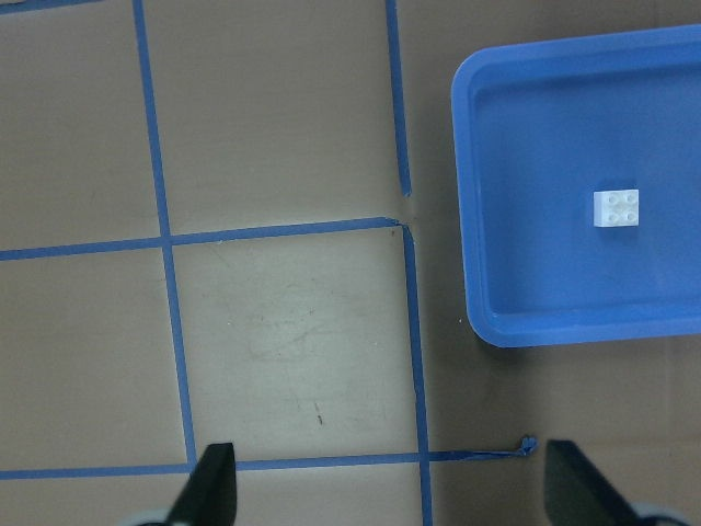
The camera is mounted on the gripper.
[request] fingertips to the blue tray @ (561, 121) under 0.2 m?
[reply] nope
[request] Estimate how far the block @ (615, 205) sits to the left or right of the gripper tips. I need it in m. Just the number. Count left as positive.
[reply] -0.224
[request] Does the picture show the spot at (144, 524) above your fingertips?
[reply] nope
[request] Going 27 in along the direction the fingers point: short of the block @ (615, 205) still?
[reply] nope
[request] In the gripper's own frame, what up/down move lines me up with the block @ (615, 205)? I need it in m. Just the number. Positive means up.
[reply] 0.079
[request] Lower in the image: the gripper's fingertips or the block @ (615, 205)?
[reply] the gripper's fingertips
